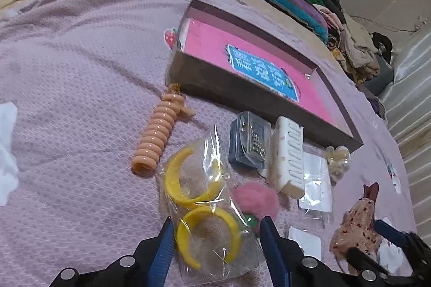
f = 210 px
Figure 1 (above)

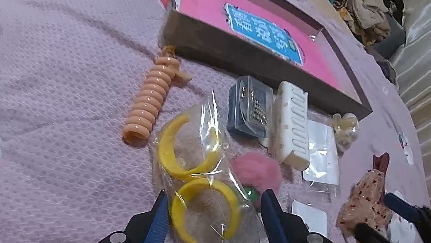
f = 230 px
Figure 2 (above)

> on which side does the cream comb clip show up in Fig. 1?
Right.
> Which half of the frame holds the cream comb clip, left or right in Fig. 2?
Right.
